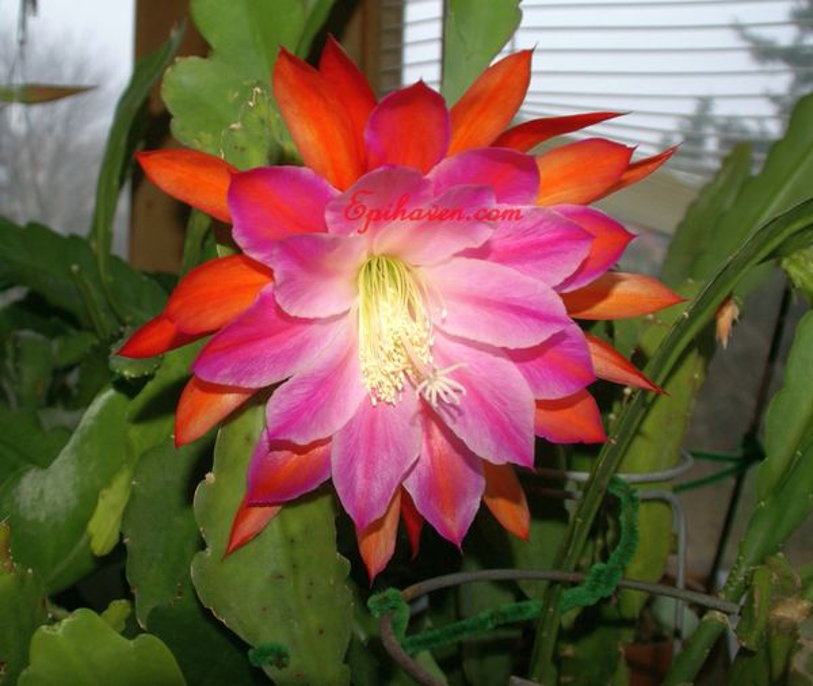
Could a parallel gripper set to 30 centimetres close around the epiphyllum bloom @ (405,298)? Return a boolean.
true
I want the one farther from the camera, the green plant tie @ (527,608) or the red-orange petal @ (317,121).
green plant tie
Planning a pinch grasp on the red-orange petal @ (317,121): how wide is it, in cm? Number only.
1.8
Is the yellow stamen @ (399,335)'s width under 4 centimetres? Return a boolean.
true
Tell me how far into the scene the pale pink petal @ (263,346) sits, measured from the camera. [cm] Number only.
39.0
